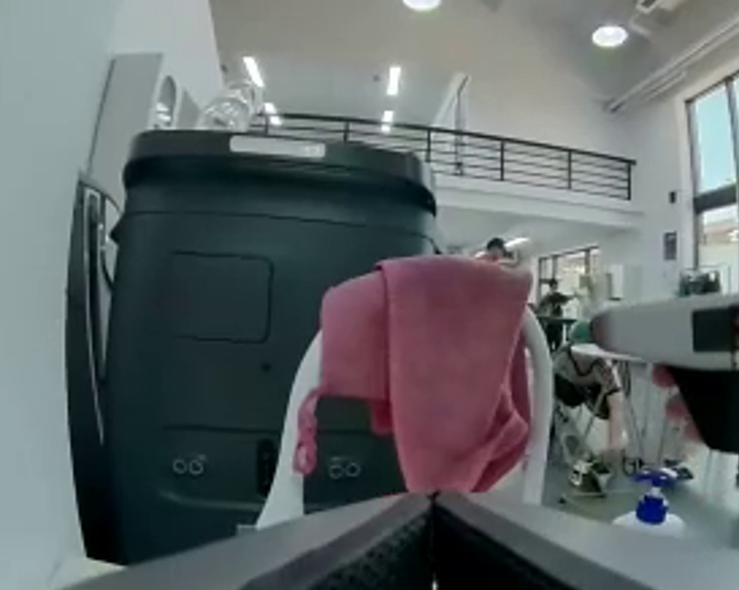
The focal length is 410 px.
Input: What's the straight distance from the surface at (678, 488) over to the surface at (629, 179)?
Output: 557 centimetres
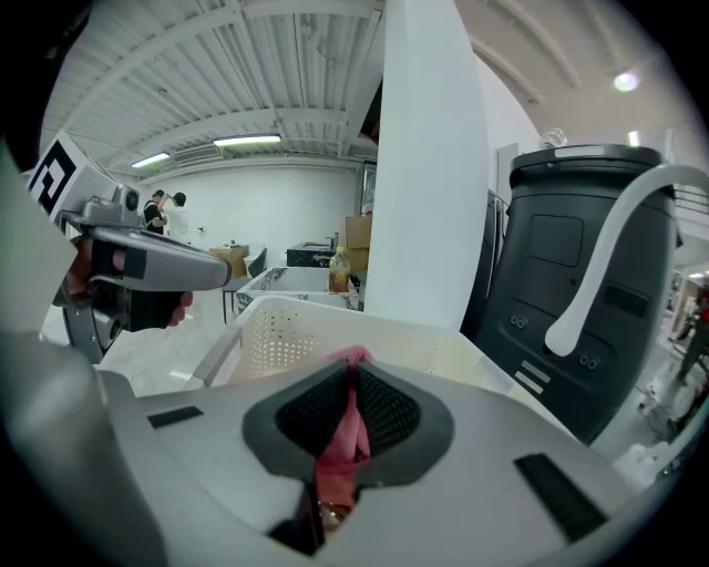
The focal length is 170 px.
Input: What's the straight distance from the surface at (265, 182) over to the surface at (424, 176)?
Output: 403 centimetres
